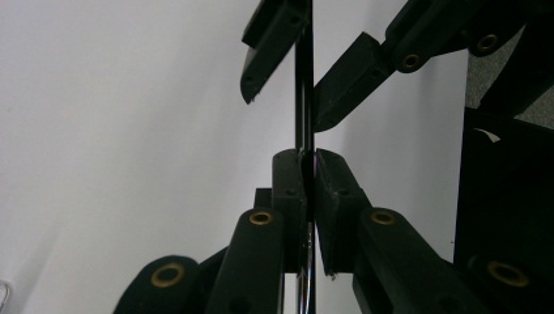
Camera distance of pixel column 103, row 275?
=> The distance between the lens and pixel column 103, row 275 is 20.6 centimetres.
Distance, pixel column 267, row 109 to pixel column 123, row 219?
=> Pixel column 267, row 109 and pixel column 123, row 219 are 14.4 centimetres apart.
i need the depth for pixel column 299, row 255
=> Pixel column 299, row 255 has a depth from the camera of 7.9 centimetres.
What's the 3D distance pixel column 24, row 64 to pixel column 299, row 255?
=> Going straight from pixel column 24, row 64 to pixel column 299, row 255 covers 34.1 centimetres.
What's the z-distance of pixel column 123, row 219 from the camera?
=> Seen from the camera, pixel column 123, row 219 lies at a depth of 21.8 centimetres.
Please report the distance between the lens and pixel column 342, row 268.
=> Looking through the camera, pixel column 342, row 268 is about 7.9 centimetres away.
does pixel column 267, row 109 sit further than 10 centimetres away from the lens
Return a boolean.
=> True
